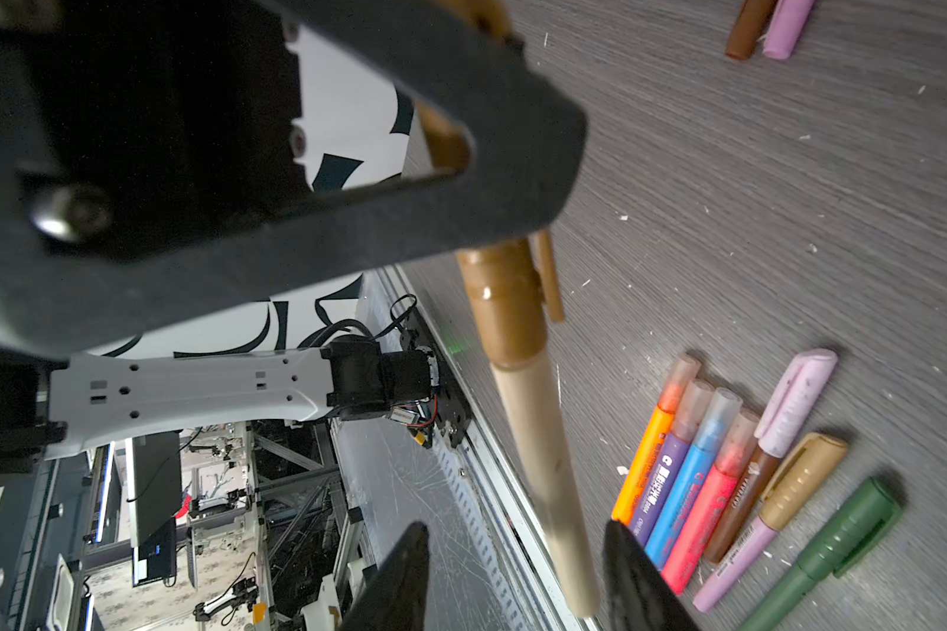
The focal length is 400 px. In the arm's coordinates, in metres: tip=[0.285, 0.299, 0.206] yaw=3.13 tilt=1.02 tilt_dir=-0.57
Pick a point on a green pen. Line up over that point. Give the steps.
Green pen: pixel (868, 513)
Spot straight below the gripper: (798, 419)
Gap right in the picture: about 0.027 m
Gap up in the picture: about -0.035 m
Picture right, in the arm's axes = (cos(yaw), sin(yaw)) = (cos(3.13), sin(3.13)) = (-1.000, 0.012)
Picture up, in the arm's axes = (-sin(yaw), cos(yaw)) = (-0.012, -1.000)
Move = gap right * picture right + gap up * picture up = 0.027 * (-1.000, 0.012) + (-0.035) * (-0.012, -1.000) = (-0.027, 0.035) m
Target = tip + move = (0.285, 0.299) + (-0.027, 0.035) = (0.258, 0.334) m
Distance to move = sqrt((-0.027)^2 + 0.035^2) = 0.044 m
Lined up to begin with (within 0.02 m)? 0.044 >= 0.02, so no
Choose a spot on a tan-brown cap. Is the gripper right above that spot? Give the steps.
Tan-brown cap: pixel (813, 459)
Spot straight below the gripper: (798, 419)
Gap right in the picture: about 0.006 m
Gap up in the picture: about -0.017 m
Picture right, in the arm's axes = (cos(yaw), sin(yaw)) = (cos(3.13), sin(3.13)) = (-1.000, 0.012)
Picture up, in the arm's axes = (-sin(yaw), cos(yaw)) = (-0.012, -1.000)
Move = gap right * picture right + gap up * picture up = 0.006 * (-1.000, 0.012) + (-0.017) * (-0.012, -1.000) = (-0.006, 0.017) m
Target = tip + move = (0.285, 0.299) + (-0.006, 0.017) = (0.279, 0.316) m
Distance to move = sqrt((-0.006)^2 + 0.017^2) = 0.018 m
Lined up (within 0.02 m)? 0.018 < 0.02, so yes
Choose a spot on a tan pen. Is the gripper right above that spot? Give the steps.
Tan pen: pixel (510, 291)
Spot straight below the gripper: (798, 419)
Gap right in the picture: about 0.022 m (measured in the arm's xy plane; from this camera angle, the point appears left of the landing spot)
Gap up in the picture: about 0.054 m
Picture right, in the arm's axes = (cos(yaw), sin(yaw)) = (cos(3.13), sin(3.13)) = (-1.000, 0.012)
Picture up, in the arm's axes = (-sin(yaw), cos(yaw)) = (-0.012, -1.000)
Move = gap right * picture right + gap up * picture up = 0.022 * (-1.000, 0.012) + 0.054 * (-0.012, -1.000) = (-0.023, -0.054) m
Target = tip + move = (0.285, 0.299) + (-0.023, -0.054) = (0.262, 0.245) m
Distance to move = sqrt((-0.023)^2 + (-0.054)^2) = 0.059 m
Lined up (within 0.02 m)? 0.059 >= 0.02, so no
